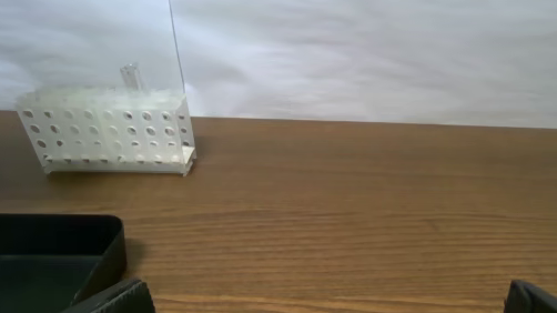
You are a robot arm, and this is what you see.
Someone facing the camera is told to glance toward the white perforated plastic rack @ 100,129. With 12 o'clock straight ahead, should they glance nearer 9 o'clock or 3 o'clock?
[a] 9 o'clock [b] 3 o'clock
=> [b]
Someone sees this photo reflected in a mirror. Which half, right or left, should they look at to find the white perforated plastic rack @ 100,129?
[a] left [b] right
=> [b]
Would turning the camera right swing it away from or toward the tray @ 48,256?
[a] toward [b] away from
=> [b]
